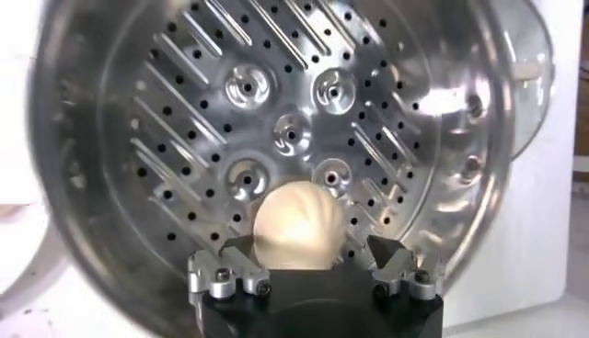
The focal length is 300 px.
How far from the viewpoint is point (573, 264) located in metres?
0.640

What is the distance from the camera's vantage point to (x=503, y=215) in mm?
532

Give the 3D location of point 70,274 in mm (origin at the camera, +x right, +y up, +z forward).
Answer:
(-286, -130, 374)

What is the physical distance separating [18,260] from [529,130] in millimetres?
781

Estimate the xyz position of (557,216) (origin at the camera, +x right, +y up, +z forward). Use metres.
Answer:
(0.489, -0.087, 0.563)

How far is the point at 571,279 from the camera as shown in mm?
590

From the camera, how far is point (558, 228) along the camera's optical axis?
56.7 cm

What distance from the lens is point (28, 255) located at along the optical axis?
36.0 cm

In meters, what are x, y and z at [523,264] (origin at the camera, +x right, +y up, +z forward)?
(0.419, -0.176, 0.555)

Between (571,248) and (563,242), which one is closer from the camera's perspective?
(563,242)

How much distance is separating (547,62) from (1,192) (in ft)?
2.706

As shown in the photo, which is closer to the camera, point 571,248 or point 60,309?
point 60,309

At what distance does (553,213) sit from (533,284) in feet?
0.457

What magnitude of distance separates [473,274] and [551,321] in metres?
0.124

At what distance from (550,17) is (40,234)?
83.2 centimetres

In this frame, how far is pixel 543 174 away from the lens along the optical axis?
1.788 ft

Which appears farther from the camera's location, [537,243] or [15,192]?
[537,243]

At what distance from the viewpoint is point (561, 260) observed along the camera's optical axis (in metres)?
0.578

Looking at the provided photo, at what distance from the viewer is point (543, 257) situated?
0.565m

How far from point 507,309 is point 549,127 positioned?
33.9cm

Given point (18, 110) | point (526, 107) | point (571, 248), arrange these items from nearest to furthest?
point (18, 110)
point (526, 107)
point (571, 248)

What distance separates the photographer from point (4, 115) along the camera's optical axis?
0.334 m

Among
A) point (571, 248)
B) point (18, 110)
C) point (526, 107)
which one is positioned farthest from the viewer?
point (571, 248)
